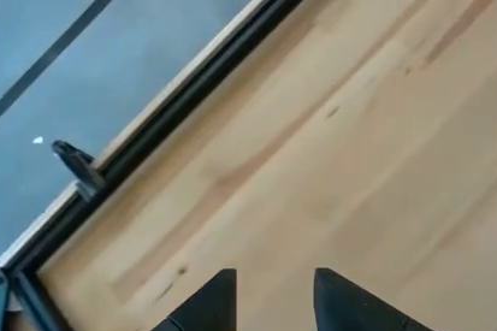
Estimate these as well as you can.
Q: Measure the gap from the fingertips to the black frame rail at x=13, y=282.
a: 0.360 m
b: 0.199 m
A: a
